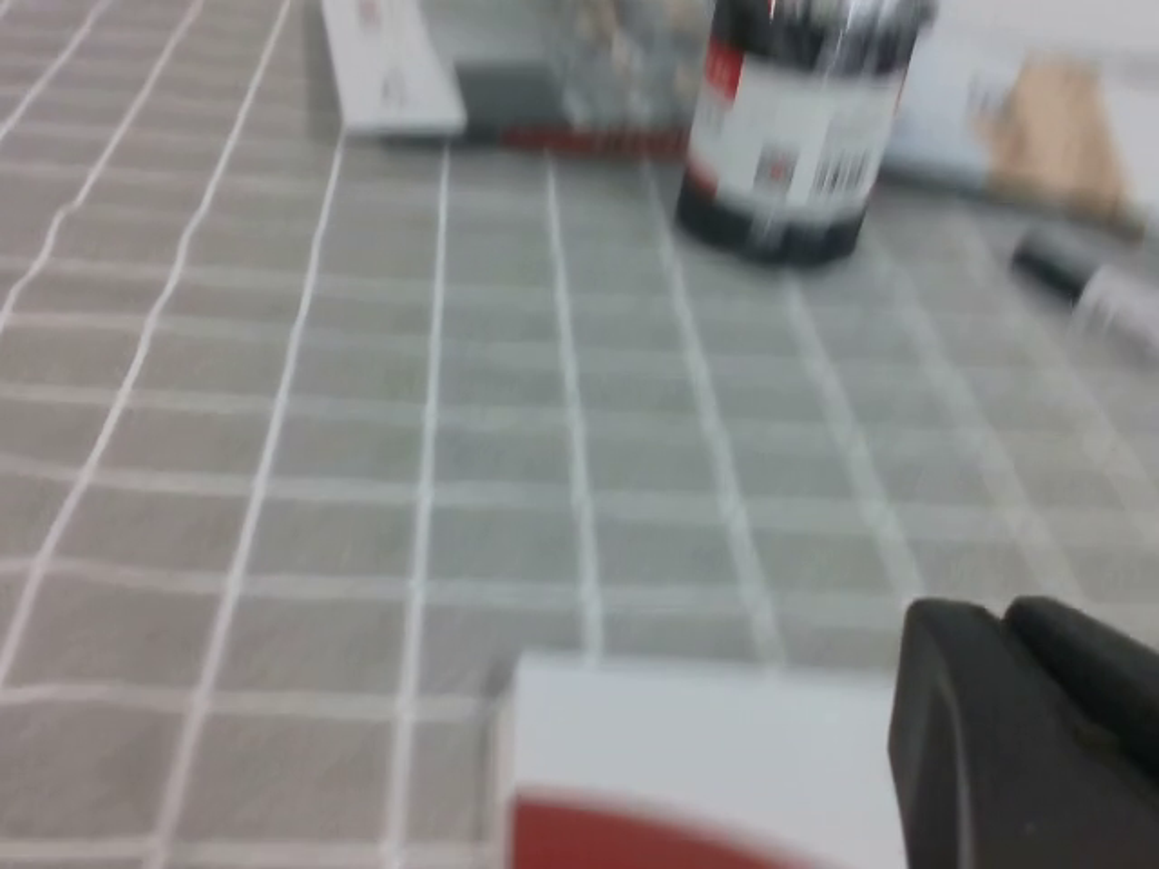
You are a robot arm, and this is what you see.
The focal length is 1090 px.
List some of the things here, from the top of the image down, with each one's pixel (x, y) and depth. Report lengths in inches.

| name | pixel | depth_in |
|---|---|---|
| black jar with label | [797, 102] | 16.9 |
| black and white marker | [1123, 303] | 18.4 |
| white and red box | [611, 764] | 10.3 |

